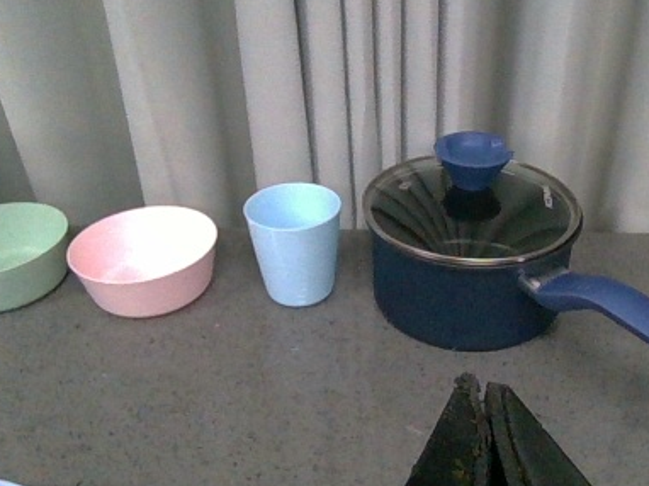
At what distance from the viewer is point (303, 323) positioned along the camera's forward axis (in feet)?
1.816

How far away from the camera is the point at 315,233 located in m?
0.532

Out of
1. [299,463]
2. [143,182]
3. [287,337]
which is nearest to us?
[299,463]

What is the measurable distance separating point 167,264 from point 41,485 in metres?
0.246

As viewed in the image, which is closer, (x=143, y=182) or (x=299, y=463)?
(x=299, y=463)

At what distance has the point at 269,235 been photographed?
52.9cm

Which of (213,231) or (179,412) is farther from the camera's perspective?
(213,231)

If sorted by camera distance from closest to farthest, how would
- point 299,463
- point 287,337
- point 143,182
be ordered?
point 299,463 → point 287,337 → point 143,182

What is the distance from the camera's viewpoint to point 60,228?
63.8 cm

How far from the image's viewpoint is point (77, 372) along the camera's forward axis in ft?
1.704

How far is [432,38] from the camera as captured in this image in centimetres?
56.6

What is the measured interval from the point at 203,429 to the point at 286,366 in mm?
80

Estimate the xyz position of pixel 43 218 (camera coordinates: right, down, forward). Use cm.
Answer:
(-25.5, -2.2, 65.3)

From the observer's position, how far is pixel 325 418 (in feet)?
1.511

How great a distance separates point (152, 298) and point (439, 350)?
23.1 cm

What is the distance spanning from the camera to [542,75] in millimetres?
583

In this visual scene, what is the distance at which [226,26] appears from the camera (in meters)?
0.600

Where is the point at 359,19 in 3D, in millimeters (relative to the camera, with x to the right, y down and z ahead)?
(29, -182, 554)

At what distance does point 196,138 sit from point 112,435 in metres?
0.291

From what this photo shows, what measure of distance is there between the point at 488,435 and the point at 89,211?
0.687m

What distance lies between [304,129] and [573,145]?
25.5 cm

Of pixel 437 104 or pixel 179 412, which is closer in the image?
pixel 179 412

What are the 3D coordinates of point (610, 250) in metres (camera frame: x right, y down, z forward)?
(0.278, 0.007, 0.629)
